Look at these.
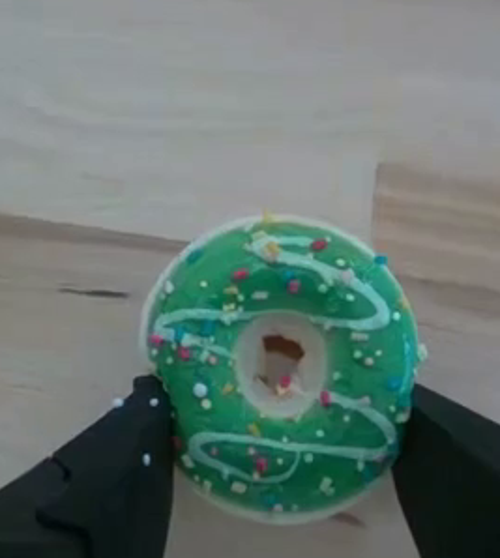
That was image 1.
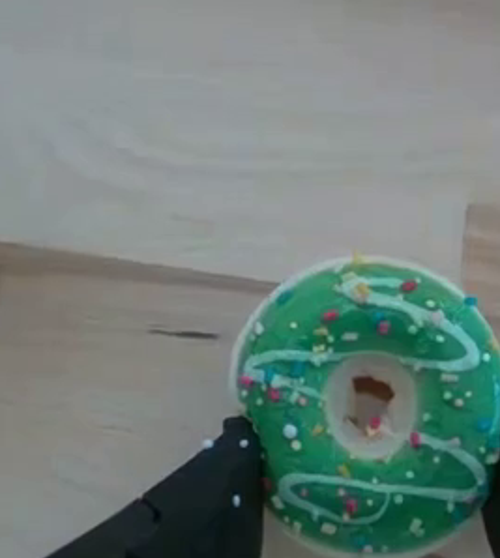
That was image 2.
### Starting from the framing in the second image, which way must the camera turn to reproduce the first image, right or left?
right

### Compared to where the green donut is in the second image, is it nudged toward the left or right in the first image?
left

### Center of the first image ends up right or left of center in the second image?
right

